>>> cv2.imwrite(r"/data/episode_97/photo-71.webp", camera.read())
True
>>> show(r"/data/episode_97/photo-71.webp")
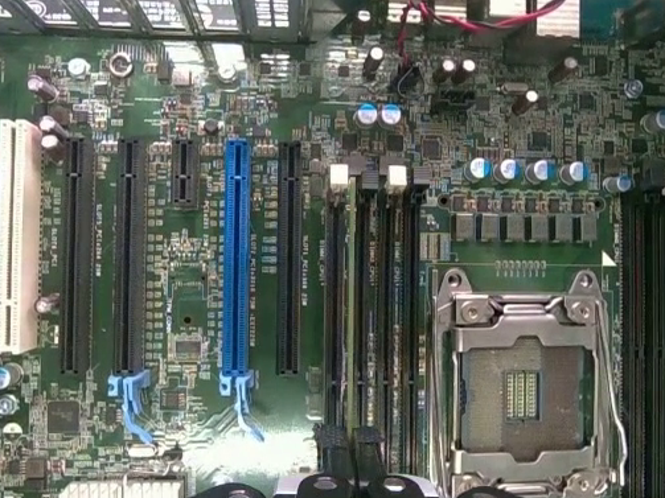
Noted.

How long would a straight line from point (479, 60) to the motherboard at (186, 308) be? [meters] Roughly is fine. 0.16 metres.
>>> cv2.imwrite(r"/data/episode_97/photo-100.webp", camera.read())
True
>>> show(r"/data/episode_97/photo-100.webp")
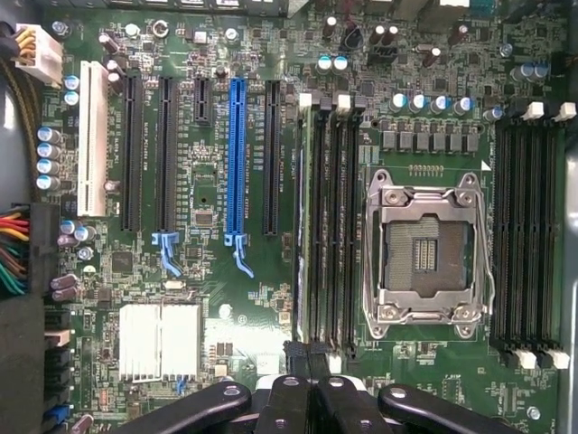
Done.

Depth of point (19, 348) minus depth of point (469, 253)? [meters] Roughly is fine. -0.05 metres.
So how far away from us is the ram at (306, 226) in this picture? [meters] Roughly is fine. 0.20 metres.
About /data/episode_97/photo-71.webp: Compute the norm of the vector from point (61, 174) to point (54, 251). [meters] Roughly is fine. 0.03 metres.
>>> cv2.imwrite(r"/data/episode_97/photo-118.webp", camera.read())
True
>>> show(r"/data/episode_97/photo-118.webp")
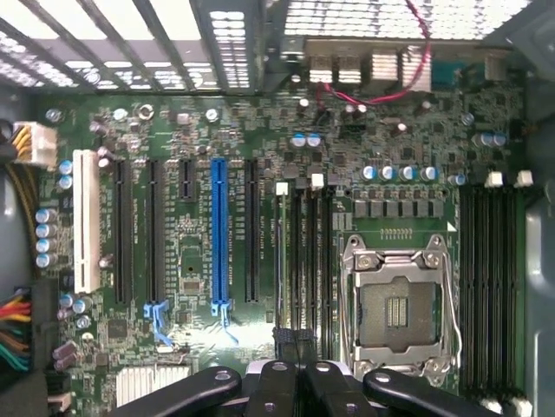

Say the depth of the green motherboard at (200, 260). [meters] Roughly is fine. 0.22 metres.
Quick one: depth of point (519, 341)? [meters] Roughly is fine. 0.23 metres.
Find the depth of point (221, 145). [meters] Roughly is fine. 0.22 metres.
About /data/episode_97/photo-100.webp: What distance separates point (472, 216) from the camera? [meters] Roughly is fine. 0.22 metres.
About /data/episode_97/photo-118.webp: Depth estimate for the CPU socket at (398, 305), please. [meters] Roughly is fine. 0.23 metres.
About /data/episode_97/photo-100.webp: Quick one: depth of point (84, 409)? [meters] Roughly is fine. 0.21 metres.
